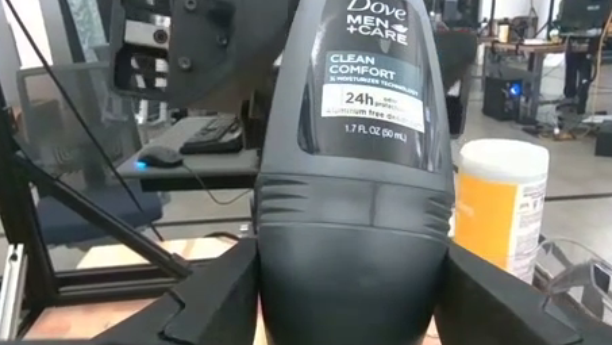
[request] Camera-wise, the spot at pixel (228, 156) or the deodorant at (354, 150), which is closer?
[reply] The deodorant at (354, 150)
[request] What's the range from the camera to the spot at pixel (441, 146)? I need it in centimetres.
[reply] 10.2cm
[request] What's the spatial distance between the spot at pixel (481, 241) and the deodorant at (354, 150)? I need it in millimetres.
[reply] 531mm
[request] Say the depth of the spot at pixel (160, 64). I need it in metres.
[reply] 0.197m
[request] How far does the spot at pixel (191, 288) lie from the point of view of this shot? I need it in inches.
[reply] 3.0in
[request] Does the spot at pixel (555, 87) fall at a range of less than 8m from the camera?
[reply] Yes
